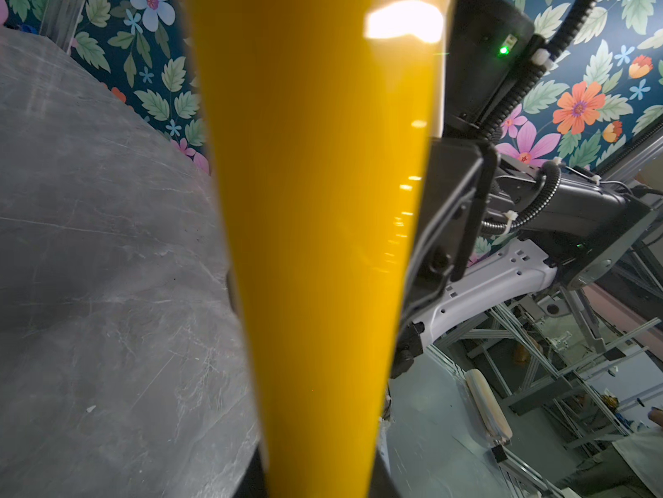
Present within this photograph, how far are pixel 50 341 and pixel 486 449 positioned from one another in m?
0.813

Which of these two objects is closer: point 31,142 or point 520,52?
point 520,52

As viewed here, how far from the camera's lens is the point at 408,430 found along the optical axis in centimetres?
49.0

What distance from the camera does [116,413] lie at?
221mm

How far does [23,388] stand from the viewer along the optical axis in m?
0.191

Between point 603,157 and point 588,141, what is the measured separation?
0.052 metres

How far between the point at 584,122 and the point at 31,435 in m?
0.891

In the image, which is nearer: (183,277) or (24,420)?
(24,420)

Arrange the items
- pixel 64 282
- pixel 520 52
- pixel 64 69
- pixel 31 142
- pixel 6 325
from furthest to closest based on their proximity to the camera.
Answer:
pixel 64 69 > pixel 31 142 > pixel 64 282 > pixel 6 325 > pixel 520 52

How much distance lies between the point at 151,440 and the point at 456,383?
77.1 centimetres

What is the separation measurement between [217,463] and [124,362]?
0.405ft

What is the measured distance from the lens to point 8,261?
23.4 centimetres

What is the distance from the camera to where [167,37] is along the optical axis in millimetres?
542

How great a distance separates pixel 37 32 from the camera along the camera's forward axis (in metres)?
0.500

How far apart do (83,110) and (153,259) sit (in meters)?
0.299

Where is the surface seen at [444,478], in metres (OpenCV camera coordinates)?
(0.190, 0.362, 0.474)

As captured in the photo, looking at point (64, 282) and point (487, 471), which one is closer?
point (64, 282)

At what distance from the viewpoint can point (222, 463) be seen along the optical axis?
25.3cm

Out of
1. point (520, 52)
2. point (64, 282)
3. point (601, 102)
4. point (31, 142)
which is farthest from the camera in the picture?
point (601, 102)

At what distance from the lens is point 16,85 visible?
37.0 cm

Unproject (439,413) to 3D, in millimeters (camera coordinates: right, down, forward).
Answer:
(231, 332, 605)

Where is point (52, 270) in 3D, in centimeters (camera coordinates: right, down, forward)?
(-26.9, 1.9, 25.4)

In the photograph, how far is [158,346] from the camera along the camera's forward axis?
281mm
